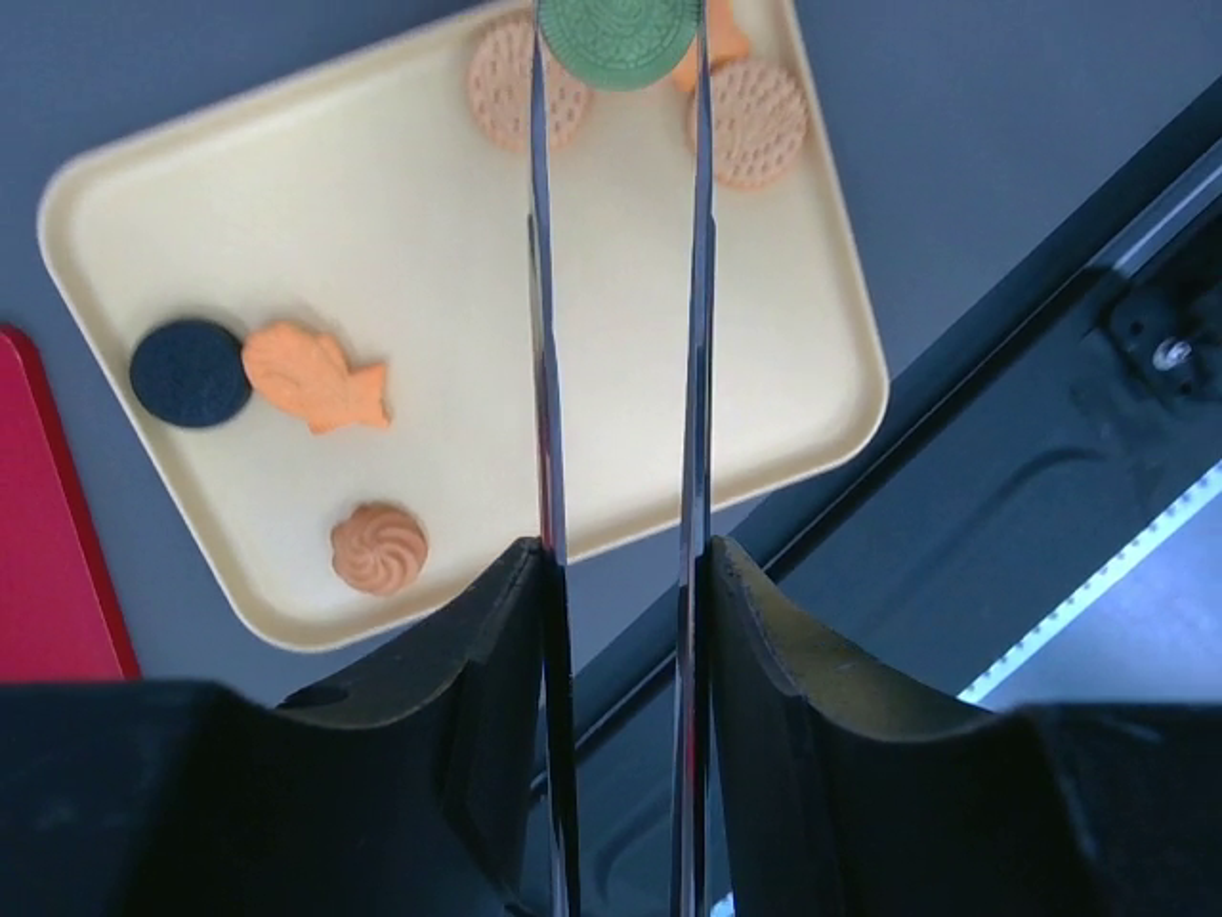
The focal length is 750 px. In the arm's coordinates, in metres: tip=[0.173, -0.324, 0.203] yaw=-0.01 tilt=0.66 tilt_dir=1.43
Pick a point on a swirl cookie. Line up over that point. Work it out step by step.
Swirl cookie: at (379, 547)
Going straight down, the gripper lands at: (589, 413)
Error right in the picture ≈ -0.094 m
Error up in the picture ≈ -0.057 m
Picture right, in the arm's axes = (cos(yaw), sin(yaw)) = (cos(-0.01), sin(-0.01)) = (1.000, -0.010)
Picture up, in the arm's axes = (-sin(yaw), cos(yaw)) = (0.010, 1.000)
Move = error right * picture right + error up * picture up = -0.094 * (1.000, -0.010) + (-0.057) * (0.010, 1.000) = (-0.095, -0.056) m
New position = tip + move = (0.173, -0.324) + (-0.095, -0.056) = (0.078, -0.380) m
Distance to move = sqrt((-0.095)^2 + (-0.056)^2) = 0.110 m
Lined up to begin with (within 0.02 m)? 0.110 >= 0.02, so no
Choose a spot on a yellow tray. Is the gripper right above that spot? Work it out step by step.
Yellow tray: at (573, 344)
Going straight down, the gripper lands at: (589, 413)
Error right in the picture ≈ -0.005 m
Error up in the picture ≈ 0.030 m
Picture right, in the arm's axes = (cos(yaw), sin(yaw)) = (cos(-0.01), sin(-0.01)) = (1.000, -0.010)
Picture up, in the arm's axes = (-sin(yaw), cos(yaw)) = (0.010, 1.000)
Move = error right * picture right + error up * picture up = -0.005 * (1.000, -0.010) + 0.030 * (0.010, 1.000) = (-0.005, 0.030) m
New position = tip + move = (0.173, -0.324) + (-0.005, 0.030) = (0.168, -0.294) m
Distance to move = sqrt((-0.005)^2 + 0.030^2) = 0.030 m
Lined up (within 0.02 m)? 0.030 >= 0.02, so no
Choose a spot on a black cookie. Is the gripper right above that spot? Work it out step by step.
Black cookie: at (191, 369)
Going straight down, the gripper lands at: (589, 413)
Error right in the picture ≈ -0.163 m
Error up in the picture ≈ 0.023 m
Picture right, in the arm's axes = (cos(yaw), sin(yaw)) = (cos(-0.01), sin(-0.01)) = (1.000, -0.010)
Picture up, in the arm's axes = (-sin(yaw), cos(yaw)) = (0.010, 1.000)
Move = error right * picture right + error up * picture up = -0.163 * (1.000, -0.010) + 0.023 * (0.010, 1.000) = (-0.163, 0.025) m
New position = tip + move = (0.173, -0.324) + (-0.163, 0.025) = (0.010, -0.299) m
Distance to move = sqrt((-0.163)^2 + 0.025^2) = 0.165 m
Lined up (within 0.02 m)? 0.165 >= 0.02, so no
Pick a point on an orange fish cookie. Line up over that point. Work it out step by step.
Orange fish cookie: at (316, 377)
Going straight down, the gripper lands at: (589, 413)
Error right in the picture ≈ -0.112 m
Error up in the picture ≈ 0.020 m
Picture right, in the arm's axes = (cos(yaw), sin(yaw)) = (cos(-0.01), sin(-0.01)) = (1.000, -0.010)
Picture up, in the arm's axes = (-sin(yaw), cos(yaw)) = (0.010, 1.000)
Move = error right * picture right + error up * picture up = -0.112 * (1.000, -0.010) + 0.020 * (0.010, 1.000) = (-0.112, 0.021) m
New position = tip + move = (0.173, -0.324) + (-0.112, 0.021) = (0.061, -0.303) m
Distance to move = sqrt((-0.112)^2 + 0.021^2) = 0.114 m
Lined up to begin with (within 0.02 m)? 0.114 >= 0.02, so no
